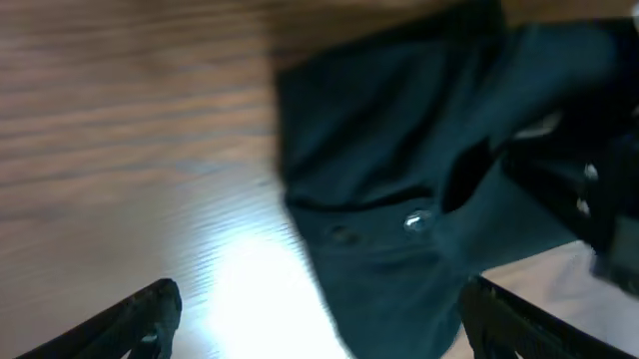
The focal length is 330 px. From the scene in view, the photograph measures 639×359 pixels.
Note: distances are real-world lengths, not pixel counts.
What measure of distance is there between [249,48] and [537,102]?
191 mm

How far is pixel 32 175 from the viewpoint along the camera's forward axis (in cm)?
17.4

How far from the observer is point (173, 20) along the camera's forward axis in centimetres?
17.8

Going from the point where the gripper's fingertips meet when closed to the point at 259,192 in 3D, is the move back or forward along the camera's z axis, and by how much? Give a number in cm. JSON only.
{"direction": "forward", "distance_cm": 11.6}

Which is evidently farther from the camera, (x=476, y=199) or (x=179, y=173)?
(x=476, y=199)

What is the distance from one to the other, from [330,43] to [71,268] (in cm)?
20.7

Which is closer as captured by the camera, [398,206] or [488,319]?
[488,319]

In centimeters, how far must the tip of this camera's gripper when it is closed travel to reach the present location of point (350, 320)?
16.6

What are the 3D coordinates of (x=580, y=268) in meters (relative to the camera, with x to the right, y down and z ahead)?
(0.257, 0.088, 0.319)

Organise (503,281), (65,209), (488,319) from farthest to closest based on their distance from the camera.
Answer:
(503,281) → (65,209) → (488,319)

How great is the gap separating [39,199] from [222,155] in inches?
3.97

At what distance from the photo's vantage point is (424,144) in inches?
8.08

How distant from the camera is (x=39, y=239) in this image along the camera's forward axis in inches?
7.13

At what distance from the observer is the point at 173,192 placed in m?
0.197

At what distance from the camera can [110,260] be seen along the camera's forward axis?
0.194 metres

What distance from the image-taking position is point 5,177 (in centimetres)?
17.1

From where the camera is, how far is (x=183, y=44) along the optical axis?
182 mm

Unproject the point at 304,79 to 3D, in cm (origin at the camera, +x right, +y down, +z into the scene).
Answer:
(-1.1, -6.3, 20.2)

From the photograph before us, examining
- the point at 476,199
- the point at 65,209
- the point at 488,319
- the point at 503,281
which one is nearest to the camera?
the point at 488,319

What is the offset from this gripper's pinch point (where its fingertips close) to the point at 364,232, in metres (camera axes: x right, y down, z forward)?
(0.029, 0.001, 0.118)

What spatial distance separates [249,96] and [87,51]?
0.086 metres

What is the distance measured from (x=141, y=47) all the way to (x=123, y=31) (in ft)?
0.037

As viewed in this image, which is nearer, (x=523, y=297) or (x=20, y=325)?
(x=20, y=325)

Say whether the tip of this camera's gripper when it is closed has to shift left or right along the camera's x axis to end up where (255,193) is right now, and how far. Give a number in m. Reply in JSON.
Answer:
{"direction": "left", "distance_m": 0.043}

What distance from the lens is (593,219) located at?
16.9 cm

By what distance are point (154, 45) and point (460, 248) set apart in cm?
24.1

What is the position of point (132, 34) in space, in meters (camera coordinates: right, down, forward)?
(-0.103, -0.079, 0.174)
